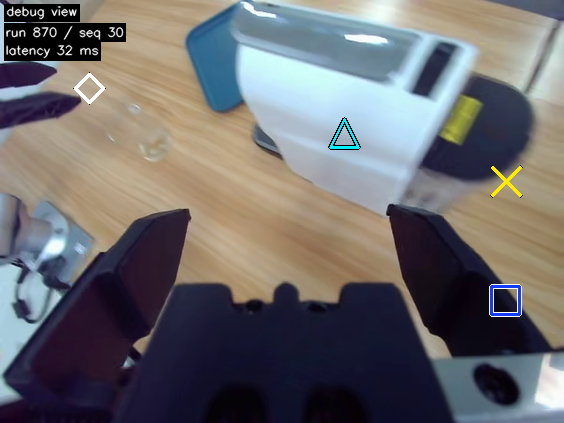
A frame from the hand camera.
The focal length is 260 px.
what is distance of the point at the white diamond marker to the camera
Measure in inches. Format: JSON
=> {"estimate_in": 24.0}
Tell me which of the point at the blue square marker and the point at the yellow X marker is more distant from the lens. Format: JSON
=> {"estimate": "point at the yellow X marker"}
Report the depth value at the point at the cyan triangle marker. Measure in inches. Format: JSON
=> {"estimate_in": 9.5}
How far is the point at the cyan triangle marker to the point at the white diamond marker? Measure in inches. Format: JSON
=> {"estimate_in": 26.9}
